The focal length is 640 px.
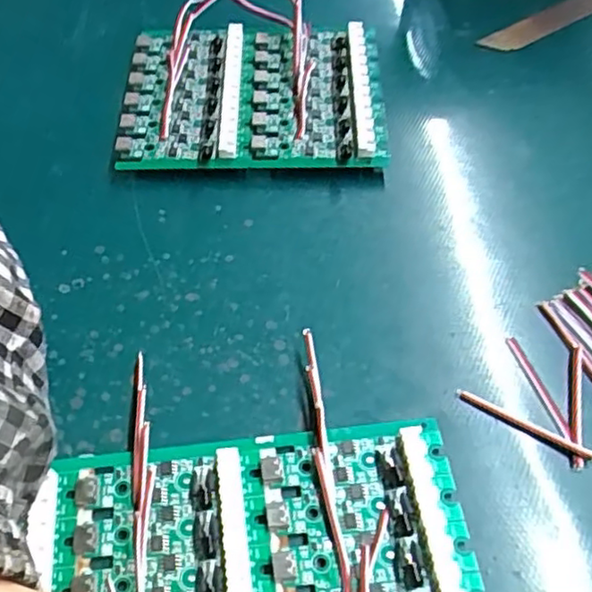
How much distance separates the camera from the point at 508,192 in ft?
0.970

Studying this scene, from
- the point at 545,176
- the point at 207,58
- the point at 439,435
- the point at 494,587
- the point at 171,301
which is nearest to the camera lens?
the point at 494,587

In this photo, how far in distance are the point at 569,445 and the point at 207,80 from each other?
234 mm

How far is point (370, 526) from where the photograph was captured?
207 mm

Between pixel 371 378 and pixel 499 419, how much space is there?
0.154 ft

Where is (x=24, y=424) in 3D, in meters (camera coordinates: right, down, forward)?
(-0.078, 0.037, 0.177)

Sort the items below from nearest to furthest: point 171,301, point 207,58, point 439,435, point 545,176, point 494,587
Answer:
point 494,587, point 439,435, point 171,301, point 545,176, point 207,58

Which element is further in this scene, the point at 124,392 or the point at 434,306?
the point at 434,306

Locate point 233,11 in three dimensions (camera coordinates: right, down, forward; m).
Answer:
(-0.033, -0.149, 0.347)

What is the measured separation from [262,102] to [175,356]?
0.459ft

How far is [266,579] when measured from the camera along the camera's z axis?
7.77 inches

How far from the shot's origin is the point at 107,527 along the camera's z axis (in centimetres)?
20.5

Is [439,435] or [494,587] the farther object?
[439,435]

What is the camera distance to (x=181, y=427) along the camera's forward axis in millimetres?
229

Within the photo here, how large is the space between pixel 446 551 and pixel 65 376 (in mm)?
150

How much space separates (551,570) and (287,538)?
0.083 meters

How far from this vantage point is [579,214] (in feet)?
0.952

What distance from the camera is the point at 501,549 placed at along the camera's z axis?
8.14 inches

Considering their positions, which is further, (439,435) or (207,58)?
(207,58)

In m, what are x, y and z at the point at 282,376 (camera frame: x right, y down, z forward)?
(-0.005, 0.030, 0.243)

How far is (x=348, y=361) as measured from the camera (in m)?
0.246

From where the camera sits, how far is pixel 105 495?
0.212 metres

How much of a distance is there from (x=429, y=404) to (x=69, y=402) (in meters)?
0.133
